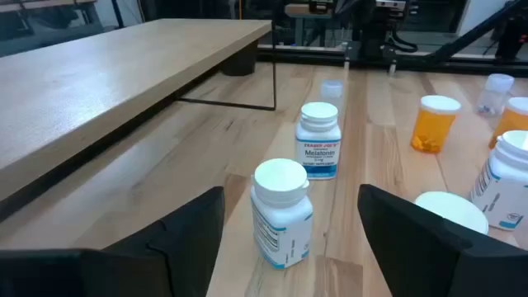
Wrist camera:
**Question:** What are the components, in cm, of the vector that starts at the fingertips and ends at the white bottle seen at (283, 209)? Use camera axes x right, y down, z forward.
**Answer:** 0.2, 2.2, 8.3

